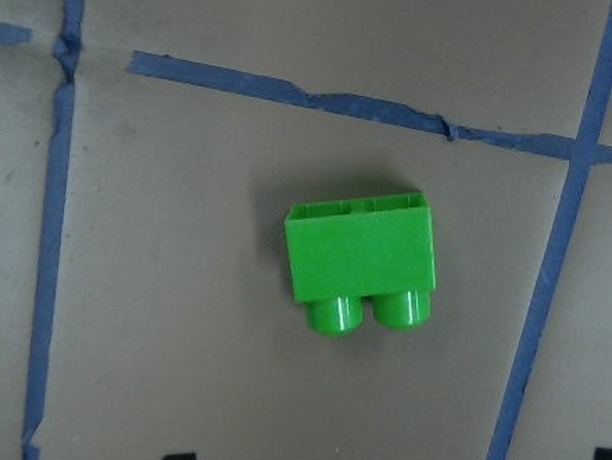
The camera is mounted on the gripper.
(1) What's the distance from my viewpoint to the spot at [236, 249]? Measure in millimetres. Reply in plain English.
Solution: The spot at [236, 249] appears at a camera distance of 313 millimetres.
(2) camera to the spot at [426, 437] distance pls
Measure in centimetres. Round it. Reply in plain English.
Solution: Looking through the camera, the spot at [426, 437] is about 33 centimetres away.
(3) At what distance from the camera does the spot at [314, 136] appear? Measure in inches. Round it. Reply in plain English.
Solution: Seen from the camera, the spot at [314, 136] lies at a depth of 12 inches.
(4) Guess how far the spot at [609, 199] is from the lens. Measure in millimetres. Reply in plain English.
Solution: The depth of the spot at [609, 199] is 291 millimetres.
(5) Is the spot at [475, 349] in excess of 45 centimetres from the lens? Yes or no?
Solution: no
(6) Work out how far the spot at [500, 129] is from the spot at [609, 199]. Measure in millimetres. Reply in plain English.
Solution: The 3D distance between the spot at [500, 129] and the spot at [609, 199] comes to 62 millimetres.
